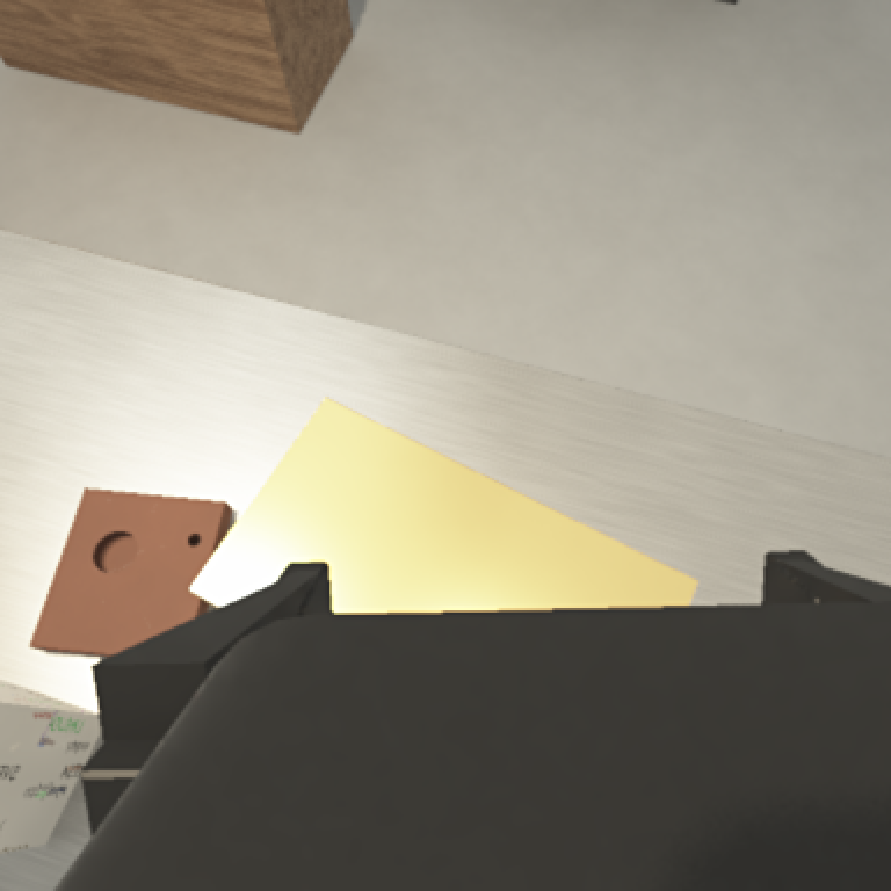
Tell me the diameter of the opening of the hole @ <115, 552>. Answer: Approximately 0.9 in
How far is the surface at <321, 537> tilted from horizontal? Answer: Approximately 0°
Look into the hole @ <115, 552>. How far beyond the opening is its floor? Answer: Approximately 0.3 in
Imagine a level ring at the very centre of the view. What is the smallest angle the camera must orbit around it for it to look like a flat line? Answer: Approximately 66°
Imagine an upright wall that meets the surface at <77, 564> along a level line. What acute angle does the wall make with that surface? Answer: Approximately 90°
